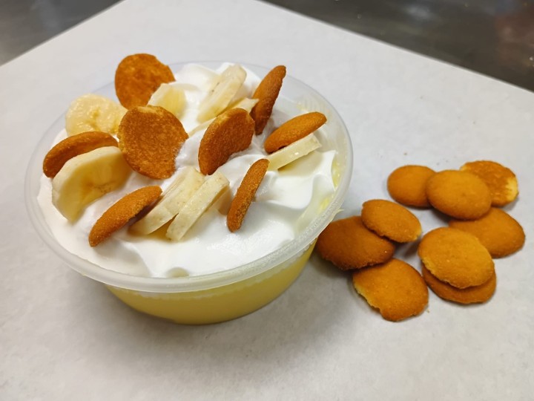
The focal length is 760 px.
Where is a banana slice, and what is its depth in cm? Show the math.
Position in the image: (87, 180)
Edges: (54, 204), (122, 154)
Apparent size = sqrt((122 - 54)^2 + (204 - 154)^2) = 84 px
True size ≈ 3.1 cm
Distance from the camera = focal length * true size / apparent size = 760 * 3.1 / 84 = 28.0 cm
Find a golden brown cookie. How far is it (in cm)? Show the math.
Position in the image: (392, 289)
Edges: (352, 273), (427, 303)
Apparent size = sqrt((427 - 352)^2 + (303 - 273)^2) = 81 px
True size ≈ 3.3 cm
Distance from the camera = focal length * true size / apparent size = 760 * 3.3 / 81 = 31.0 cm
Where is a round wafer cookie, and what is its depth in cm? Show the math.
Position in the image: (352, 244)
Edges: (317, 238), (393, 252)
Apparent size = sqrt((393 - 317)^2 + (252 - 238)^2) = 77 px
True size ≈ 3.2 cm
Distance from the camera = focal length * true size / apparent size = 760 * 3.2 / 77 = 31.6 cm
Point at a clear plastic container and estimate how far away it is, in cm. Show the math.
Position in the image: (228, 282)
Edges: (85, 275), (348, 186)
Apparent size = sqrt((348 - 85)^2 + (275 - 186)^2) = 278 px
True size ≈ 10.6 cm
Distance from the camera = focal length * true size / apparent size = 760 * 10.6 / 278 = 29.0 cm
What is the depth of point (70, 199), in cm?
27.8
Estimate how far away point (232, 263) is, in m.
0.271
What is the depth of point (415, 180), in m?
0.348
